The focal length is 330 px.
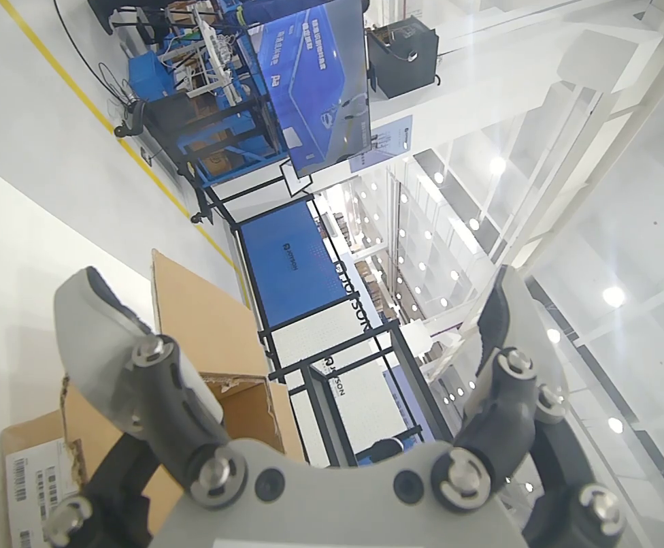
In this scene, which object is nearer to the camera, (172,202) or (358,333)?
(172,202)

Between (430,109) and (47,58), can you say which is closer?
(47,58)

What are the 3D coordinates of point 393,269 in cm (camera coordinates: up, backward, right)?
(10.1, -680.4, 128.8)

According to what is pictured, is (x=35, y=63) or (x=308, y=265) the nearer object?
(x=35, y=63)

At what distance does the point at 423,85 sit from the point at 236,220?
2.809 m

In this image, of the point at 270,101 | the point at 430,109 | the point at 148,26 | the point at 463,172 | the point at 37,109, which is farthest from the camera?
the point at 463,172

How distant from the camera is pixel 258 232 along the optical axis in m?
4.094

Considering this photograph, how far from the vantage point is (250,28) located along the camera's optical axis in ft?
6.615

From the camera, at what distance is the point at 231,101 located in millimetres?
2709

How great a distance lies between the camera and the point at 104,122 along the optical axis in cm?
198.8

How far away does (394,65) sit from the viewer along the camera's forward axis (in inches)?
131.39

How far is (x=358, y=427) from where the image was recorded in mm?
3080

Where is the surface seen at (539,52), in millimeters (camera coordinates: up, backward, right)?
(2622, -3524, 2464)

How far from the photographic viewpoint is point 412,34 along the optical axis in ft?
10.368

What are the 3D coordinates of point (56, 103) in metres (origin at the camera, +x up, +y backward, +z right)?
(0.867, -1.564, -1.407)

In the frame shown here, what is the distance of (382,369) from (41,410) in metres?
3.143

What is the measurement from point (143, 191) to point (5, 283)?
2177mm

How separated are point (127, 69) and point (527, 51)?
4.296 m

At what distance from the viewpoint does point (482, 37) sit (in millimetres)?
3586

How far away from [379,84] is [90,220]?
321.7cm

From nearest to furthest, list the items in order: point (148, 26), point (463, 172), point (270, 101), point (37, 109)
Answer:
point (37, 109) → point (270, 101) → point (148, 26) → point (463, 172)

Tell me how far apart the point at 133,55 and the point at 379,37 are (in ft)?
8.105

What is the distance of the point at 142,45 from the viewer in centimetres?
322.0
